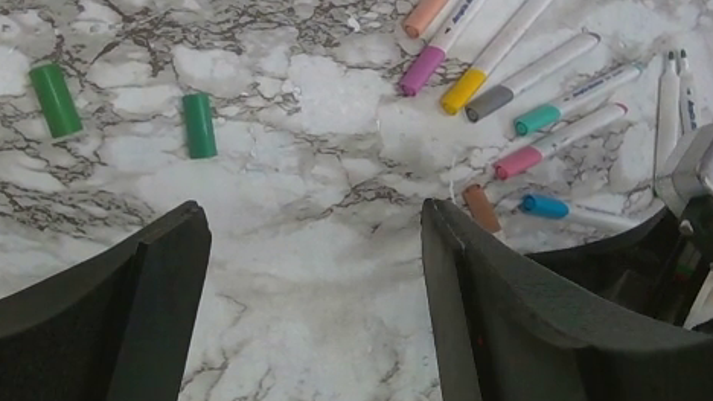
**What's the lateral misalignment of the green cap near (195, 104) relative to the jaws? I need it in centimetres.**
Left 6.0cm.

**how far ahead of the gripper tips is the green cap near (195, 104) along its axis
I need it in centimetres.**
Approx. 10.9cm.

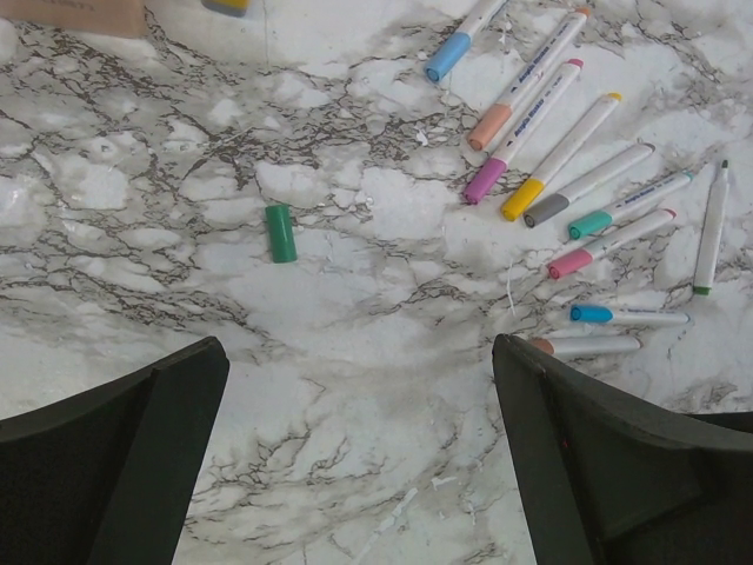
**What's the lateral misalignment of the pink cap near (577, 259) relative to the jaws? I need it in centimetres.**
Right 14.6cm.

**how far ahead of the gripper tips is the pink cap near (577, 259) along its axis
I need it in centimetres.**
Approx. 14.0cm.

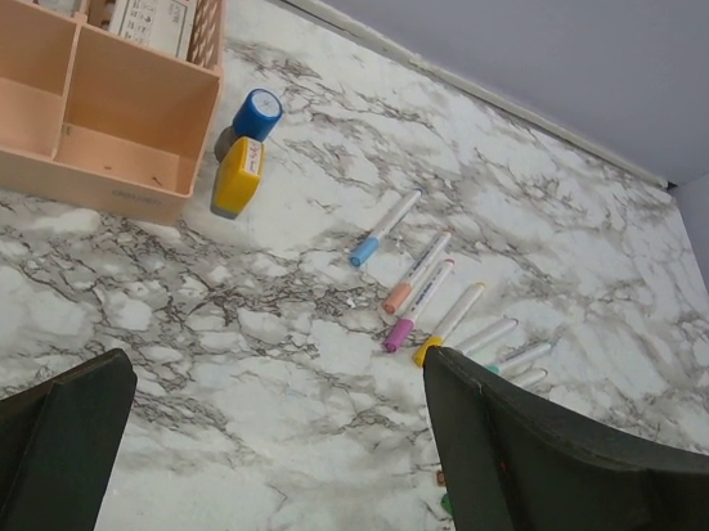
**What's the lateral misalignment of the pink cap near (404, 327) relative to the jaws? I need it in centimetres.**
Right 9.3cm.

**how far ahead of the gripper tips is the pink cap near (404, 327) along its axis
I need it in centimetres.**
Approx. 16.5cm.

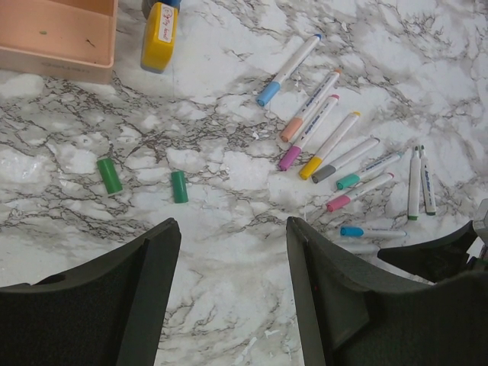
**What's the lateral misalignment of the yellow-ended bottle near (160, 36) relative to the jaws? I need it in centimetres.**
Left 5.9cm.

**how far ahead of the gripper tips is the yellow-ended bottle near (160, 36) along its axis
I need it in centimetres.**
Approx. 15.9cm.

